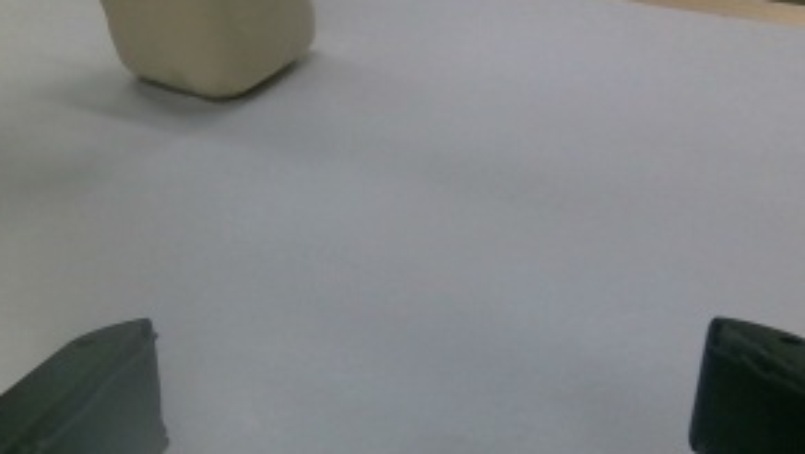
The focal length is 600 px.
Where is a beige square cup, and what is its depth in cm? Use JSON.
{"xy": [208, 29], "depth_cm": 25.2}
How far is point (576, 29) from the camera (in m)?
0.33
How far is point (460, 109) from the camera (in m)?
0.27
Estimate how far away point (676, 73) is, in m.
0.29
